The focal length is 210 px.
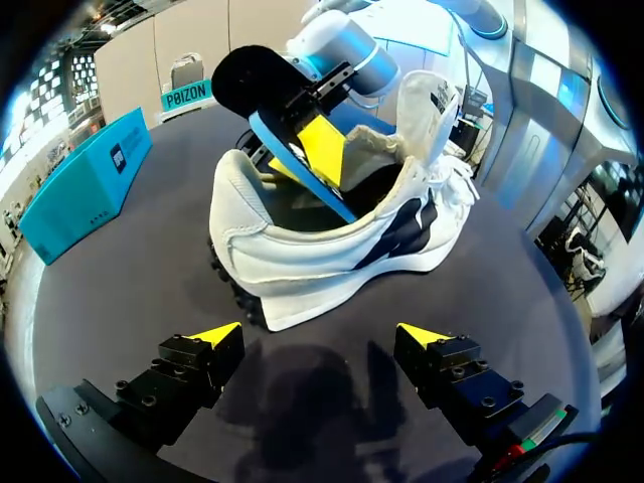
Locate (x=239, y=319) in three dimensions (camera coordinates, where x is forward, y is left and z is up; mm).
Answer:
(161, 67, -61)

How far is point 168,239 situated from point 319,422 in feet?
0.81

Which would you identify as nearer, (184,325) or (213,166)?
(184,325)

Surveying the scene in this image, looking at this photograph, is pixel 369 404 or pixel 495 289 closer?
pixel 369 404

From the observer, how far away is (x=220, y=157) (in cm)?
33.8

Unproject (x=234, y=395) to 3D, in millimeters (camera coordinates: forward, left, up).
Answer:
(121, 64, -112)

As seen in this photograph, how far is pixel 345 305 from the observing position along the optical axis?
6.86 inches

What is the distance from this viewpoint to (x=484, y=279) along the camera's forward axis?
0.19 meters

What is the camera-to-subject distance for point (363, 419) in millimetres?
114

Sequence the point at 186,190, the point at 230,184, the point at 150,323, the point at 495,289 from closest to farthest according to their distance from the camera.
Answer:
1. the point at 230,184
2. the point at 150,323
3. the point at 495,289
4. the point at 186,190

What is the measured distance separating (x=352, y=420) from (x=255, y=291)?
11.7 centimetres

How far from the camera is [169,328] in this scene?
147 mm

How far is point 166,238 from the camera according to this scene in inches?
8.38

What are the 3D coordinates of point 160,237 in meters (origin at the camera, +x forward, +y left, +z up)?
(0.214, 0.202, 0.010)

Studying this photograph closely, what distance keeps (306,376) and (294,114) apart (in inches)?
7.82

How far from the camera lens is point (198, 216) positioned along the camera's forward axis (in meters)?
0.24

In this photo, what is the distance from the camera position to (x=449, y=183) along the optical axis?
166mm

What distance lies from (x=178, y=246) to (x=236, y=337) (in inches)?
6.55

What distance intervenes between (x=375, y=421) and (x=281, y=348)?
0.09 metres

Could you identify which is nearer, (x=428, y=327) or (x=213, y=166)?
(x=428, y=327)

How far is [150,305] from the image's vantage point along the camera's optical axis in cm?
15.8

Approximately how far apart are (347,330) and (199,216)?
0.22 m

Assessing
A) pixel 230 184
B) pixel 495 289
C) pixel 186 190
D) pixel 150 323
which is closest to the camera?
pixel 230 184
